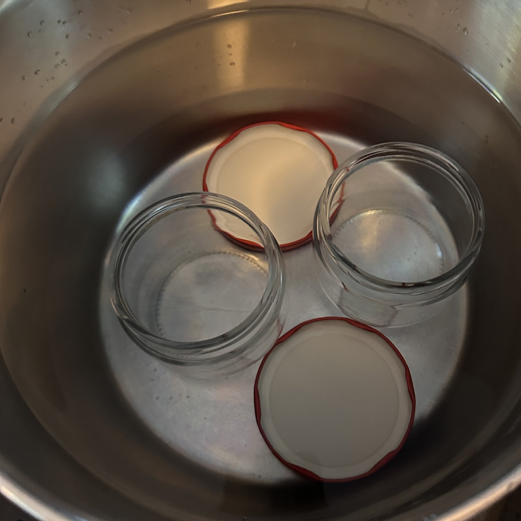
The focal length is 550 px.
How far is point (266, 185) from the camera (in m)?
0.32
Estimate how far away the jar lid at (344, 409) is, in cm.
29.7
